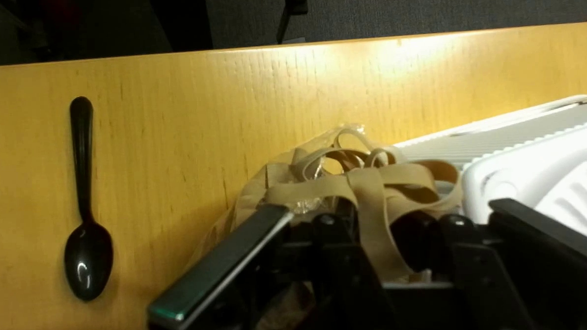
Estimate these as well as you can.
> How do the black spoon seen at (84, 198) and the point at (357, 161) compare, which is closer to the camera?
(A) the point at (357, 161)
(B) the black spoon seen at (84, 198)
(A)
> what's the real distance the black spoon seen at (84, 198) to the point at (348, 190)
(A) 0.238 m
(B) 0.114 m
(C) 0.497 m
(D) 0.054 m
(A)
> Give me the range from the camera to the point at (114, 282).
(A) 0.300 m
(B) 0.150 m
(A)
> Is the point at (348, 190) more remote from the camera than the point at (122, 49)?
(A) Yes
(B) No
(B)
